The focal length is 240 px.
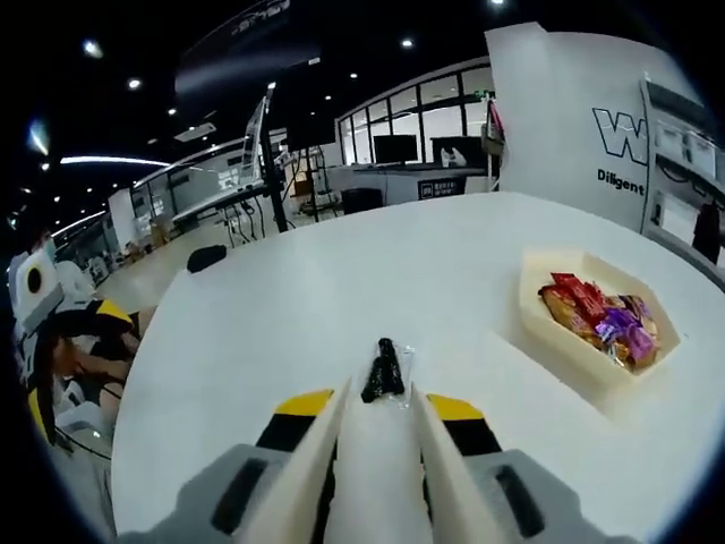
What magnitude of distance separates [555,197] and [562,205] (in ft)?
5.578

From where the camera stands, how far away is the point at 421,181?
1.892m

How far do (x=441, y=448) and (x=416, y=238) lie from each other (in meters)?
0.350

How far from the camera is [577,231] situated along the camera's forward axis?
1.288 ft

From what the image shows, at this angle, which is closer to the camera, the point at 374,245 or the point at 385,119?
the point at 374,245

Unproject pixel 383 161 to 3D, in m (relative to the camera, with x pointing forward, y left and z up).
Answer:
(2.452, -0.084, 1.422)

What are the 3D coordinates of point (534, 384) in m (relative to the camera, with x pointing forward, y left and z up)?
(0.130, -0.111, -0.069)

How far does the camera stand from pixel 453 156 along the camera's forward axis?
1946 millimetres

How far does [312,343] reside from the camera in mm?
193

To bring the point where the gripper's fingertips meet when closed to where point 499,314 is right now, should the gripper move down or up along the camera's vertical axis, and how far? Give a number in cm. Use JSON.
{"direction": "up", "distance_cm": 2.9}

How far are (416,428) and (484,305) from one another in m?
0.140

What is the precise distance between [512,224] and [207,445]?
0.565 m

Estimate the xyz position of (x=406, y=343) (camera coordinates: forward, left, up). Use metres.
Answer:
(0.184, -0.024, -0.045)

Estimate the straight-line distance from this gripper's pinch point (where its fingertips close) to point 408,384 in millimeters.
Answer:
27

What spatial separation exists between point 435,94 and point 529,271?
4.297 metres

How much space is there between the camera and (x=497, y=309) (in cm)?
20.6

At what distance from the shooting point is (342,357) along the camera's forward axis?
0.178 m

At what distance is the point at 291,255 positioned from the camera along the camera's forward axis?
1.220 feet

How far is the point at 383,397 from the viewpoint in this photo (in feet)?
0.472

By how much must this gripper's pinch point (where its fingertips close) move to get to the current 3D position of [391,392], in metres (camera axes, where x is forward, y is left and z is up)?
(0.016, 0.001, -0.014)

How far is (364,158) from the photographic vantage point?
519.6 centimetres

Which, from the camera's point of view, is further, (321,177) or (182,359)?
(321,177)

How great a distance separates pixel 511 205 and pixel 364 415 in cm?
68.6

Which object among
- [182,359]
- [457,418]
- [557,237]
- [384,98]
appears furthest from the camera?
[384,98]

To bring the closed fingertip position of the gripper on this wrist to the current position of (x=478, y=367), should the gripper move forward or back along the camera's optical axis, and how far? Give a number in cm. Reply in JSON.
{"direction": "forward", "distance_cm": 2.6}

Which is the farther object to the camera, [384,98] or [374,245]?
[384,98]

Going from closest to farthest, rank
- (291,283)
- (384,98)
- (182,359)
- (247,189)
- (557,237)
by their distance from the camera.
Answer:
1. (182,359)
2. (291,283)
3. (557,237)
4. (247,189)
5. (384,98)
